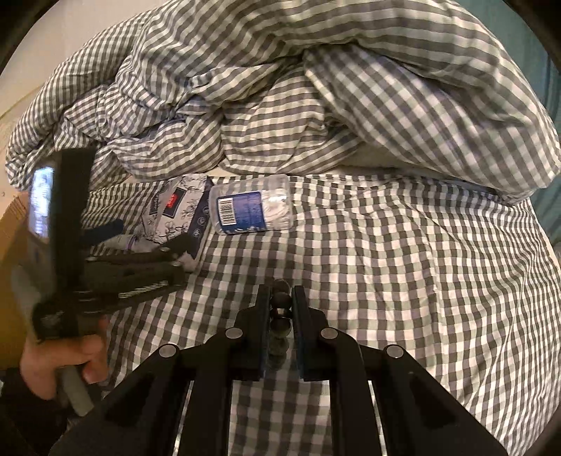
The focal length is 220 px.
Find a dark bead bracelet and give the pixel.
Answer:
(281,316)

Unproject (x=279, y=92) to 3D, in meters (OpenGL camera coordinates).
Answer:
(-0.002, 0.197, -0.252)

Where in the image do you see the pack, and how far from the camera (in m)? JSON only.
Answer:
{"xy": [175, 214], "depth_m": 0.217}

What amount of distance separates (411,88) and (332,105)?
0.100 metres

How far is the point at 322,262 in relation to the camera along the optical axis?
22.4 cm

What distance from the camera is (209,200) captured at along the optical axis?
0.226 metres

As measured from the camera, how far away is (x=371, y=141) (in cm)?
20.3

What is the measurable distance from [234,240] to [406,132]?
0.220 metres

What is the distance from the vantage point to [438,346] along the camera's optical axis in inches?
5.31

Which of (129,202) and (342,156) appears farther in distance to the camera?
(129,202)

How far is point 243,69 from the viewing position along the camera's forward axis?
218 millimetres

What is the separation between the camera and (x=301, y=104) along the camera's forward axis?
0.783 ft

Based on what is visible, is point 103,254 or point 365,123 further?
point 103,254

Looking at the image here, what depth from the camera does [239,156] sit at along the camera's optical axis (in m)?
0.329

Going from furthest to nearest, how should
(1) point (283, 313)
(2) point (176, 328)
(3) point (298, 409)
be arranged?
(2) point (176, 328) > (3) point (298, 409) > (1) point (283, 313)

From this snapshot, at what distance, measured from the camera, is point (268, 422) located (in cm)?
12.8

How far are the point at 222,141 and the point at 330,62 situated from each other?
21.4 cm

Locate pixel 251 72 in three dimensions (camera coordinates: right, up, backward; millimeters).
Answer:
(-38, 213, -222)

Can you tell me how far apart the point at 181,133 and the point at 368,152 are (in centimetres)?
29.9
